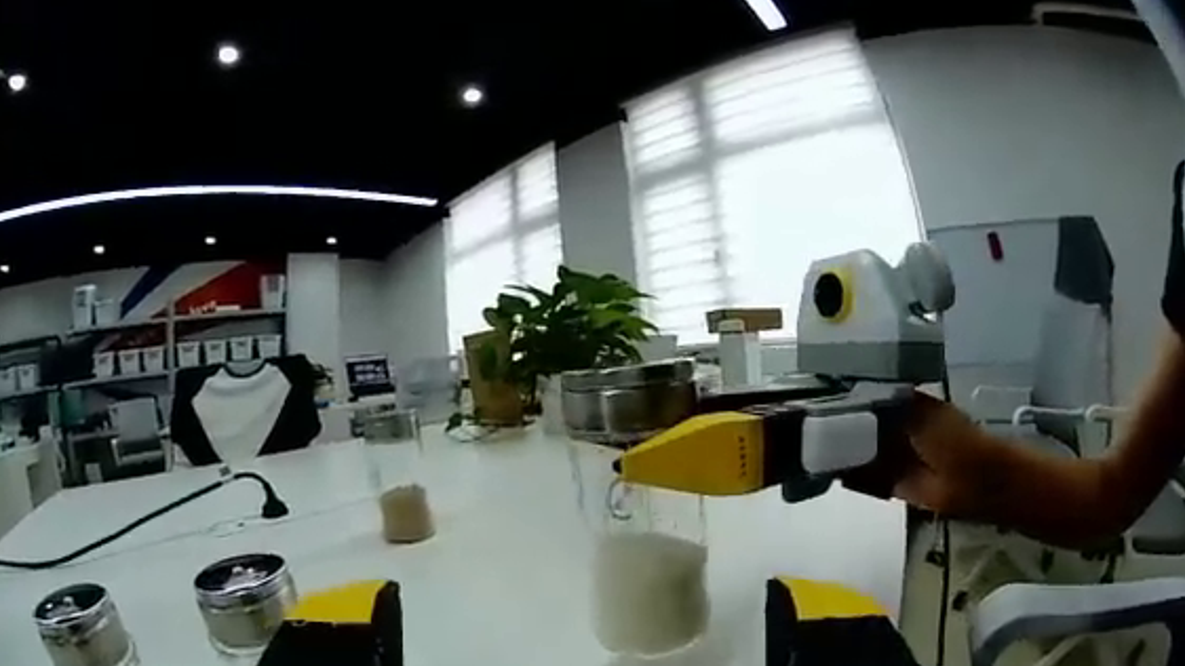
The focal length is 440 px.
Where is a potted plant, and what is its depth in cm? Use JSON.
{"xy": [580, 325], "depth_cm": 91.2}
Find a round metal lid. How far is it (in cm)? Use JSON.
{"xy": [251, 578], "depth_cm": 11.9}
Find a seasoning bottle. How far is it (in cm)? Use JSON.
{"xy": [393, 441], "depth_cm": 37.2}
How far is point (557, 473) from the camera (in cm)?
62.2
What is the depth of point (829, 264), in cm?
18.9
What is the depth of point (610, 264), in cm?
286.5
